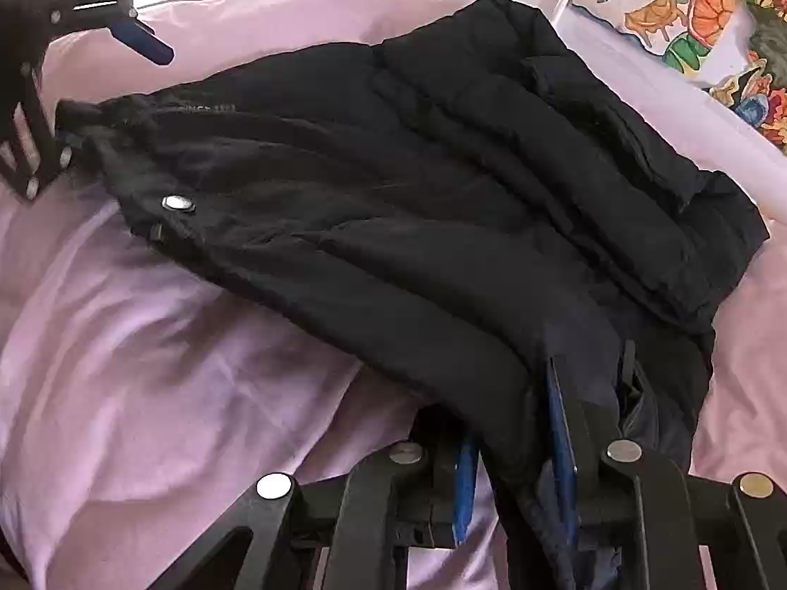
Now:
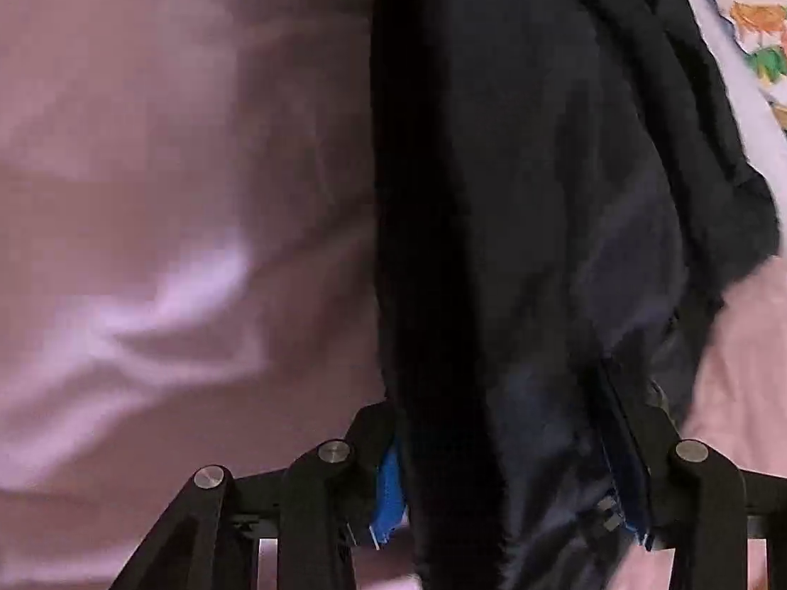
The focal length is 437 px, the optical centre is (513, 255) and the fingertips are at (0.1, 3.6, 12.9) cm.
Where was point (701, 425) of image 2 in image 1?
[723, 455]
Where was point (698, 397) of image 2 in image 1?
[711, 433]
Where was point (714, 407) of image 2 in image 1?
[735, 431]
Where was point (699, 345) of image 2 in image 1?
[693, 387]
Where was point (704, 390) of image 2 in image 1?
[716, 422]
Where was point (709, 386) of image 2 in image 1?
[724, 414]
